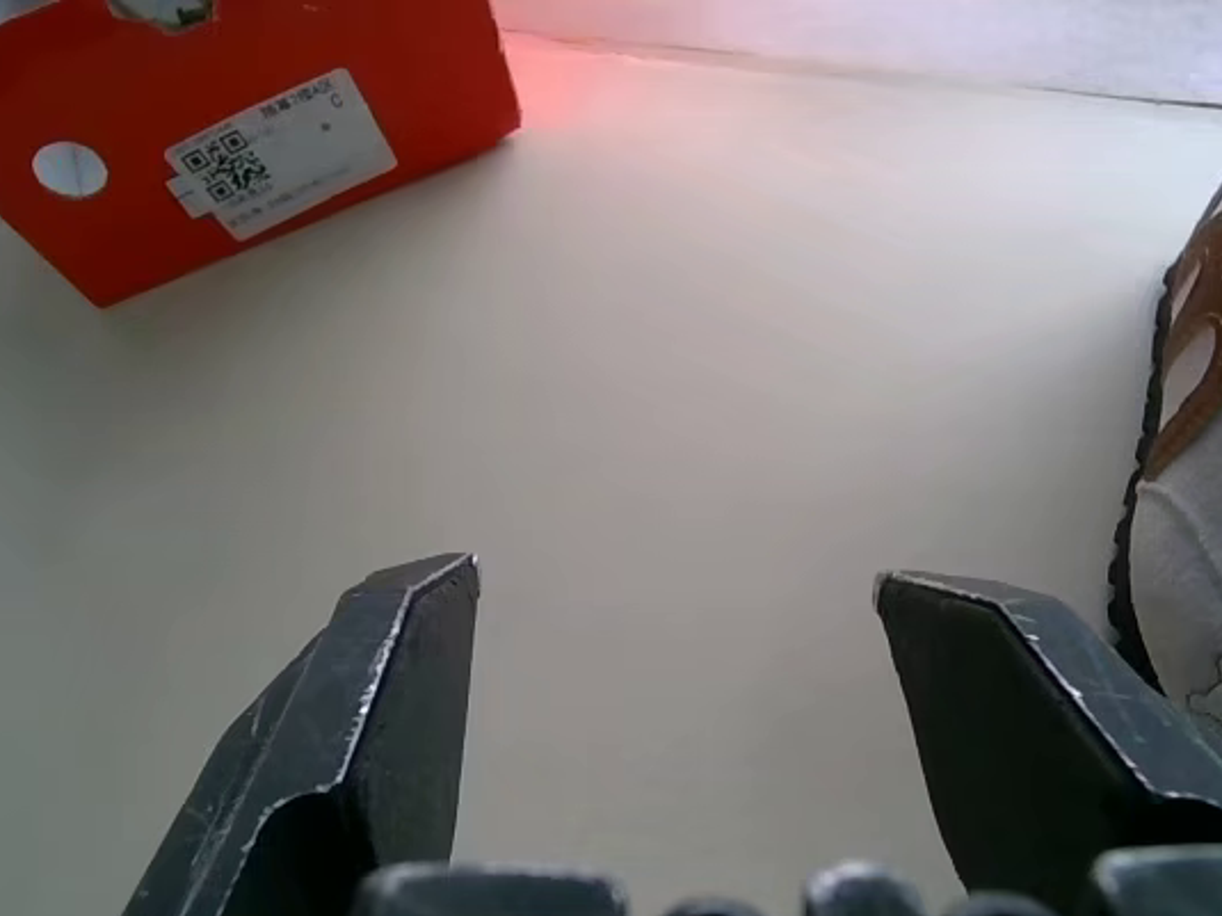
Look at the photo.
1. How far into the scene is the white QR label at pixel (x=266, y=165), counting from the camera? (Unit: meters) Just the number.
0.263
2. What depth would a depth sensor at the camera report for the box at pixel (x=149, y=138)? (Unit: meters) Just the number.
0.247
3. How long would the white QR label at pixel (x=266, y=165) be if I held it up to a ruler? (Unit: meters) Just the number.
0.062
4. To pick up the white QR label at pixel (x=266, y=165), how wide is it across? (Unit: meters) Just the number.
0.031
